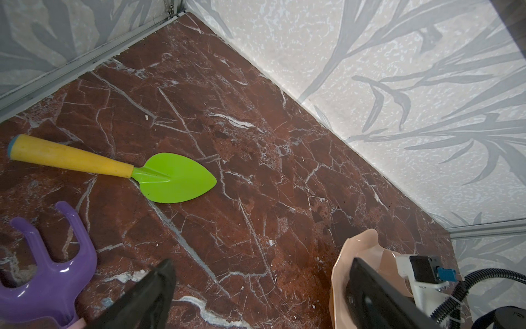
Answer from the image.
<question>For someone standing behind the camera and facing the same way, is the green spade at (176, 177) to their right or left of the purple rake at (48, 288)?
[a] right [b] left</question>
<answer>a</answer>
<question>Sweeping your gaze up the frame from its lower edge, which would you notice first, the green spade at (176, 177) or the purple rake at (48, 288)?
[a] the green spade [b] the purple rake</question>
<answer>b</answer>
<question>In OpenGL-style texture coordinates with v = 0 at the bottom of the image, which has the smaller v, the green spade at (176, 177) or the purple rake at (48, 288)?
[a] the green spade [b] the purple rake</question>
<answer>b</answer>
<question>If the arm adds an item to the left end of the row formed by the purple rake at (48, 288) and the green spade at (176, 177), which one does it go next to, the purple rake at (48, 288) or the green spade at (176, 177)?
[a] the green spade [b] the purple rake</question>
<answer>b</answer>
<question>Pulled directly away from the camera, would the purple rake at (48, 288) lead the way ahead of the green spade at (176, 177)?
[a] no [b] yes</question>
<answer>a</answer>
